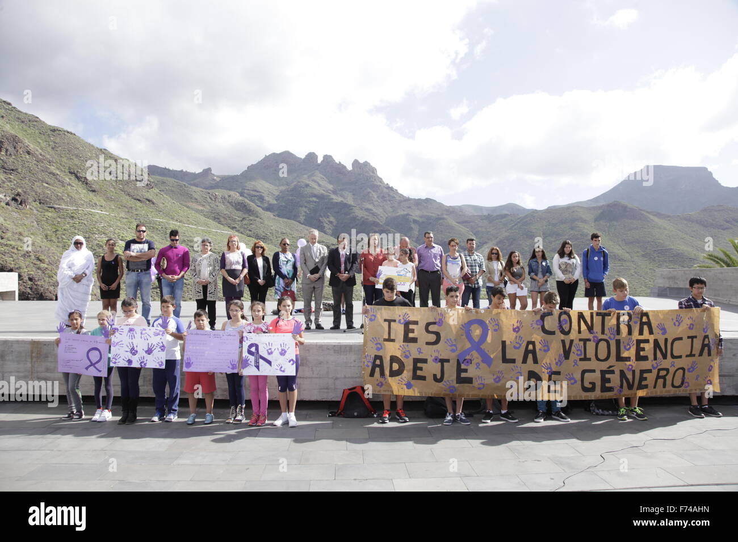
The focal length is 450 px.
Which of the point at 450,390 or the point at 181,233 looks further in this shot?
the point at 181,233

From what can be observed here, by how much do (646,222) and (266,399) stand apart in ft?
282

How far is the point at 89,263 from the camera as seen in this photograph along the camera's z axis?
834 cm

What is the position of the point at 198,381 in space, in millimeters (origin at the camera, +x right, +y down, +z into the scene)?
(-2342, 1529, 6262)

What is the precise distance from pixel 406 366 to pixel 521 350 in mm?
1636

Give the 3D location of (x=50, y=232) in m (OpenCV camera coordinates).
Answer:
(-22.48, -2.74, 32.06)

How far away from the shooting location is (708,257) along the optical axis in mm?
22344

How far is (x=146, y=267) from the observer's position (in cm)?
848

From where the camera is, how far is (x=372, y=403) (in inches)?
266

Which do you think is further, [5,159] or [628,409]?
[5,159]

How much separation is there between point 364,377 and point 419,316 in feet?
3.80

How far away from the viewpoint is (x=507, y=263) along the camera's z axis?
9.56m

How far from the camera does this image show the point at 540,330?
6.43 meters

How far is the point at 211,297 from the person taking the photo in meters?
8.55

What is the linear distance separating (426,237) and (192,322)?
4730mm

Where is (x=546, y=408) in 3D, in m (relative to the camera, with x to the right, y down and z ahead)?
(2.47, 1.92, 6.33)

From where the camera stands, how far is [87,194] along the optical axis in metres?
44.9

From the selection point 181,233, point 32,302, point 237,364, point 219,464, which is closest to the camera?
point 219,464

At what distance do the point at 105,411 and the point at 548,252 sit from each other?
70.5 m

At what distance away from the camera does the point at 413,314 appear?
640 centimetres

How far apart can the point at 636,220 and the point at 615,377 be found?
8423 cm

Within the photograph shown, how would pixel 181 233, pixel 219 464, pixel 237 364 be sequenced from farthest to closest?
pixel 181 233, pixel 237 364, pixel 219 464
